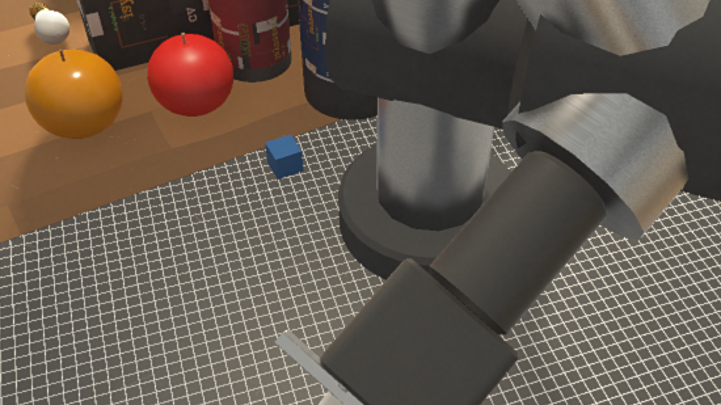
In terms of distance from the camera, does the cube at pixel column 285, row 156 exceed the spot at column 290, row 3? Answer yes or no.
no
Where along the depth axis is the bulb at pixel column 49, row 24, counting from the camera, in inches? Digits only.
31.4
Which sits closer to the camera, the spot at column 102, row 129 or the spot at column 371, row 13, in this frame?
spot at column 371, row 13
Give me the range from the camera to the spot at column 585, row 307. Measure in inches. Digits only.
23.5
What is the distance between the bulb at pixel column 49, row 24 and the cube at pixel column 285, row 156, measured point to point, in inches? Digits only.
11.3
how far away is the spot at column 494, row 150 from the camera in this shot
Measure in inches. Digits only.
28.1
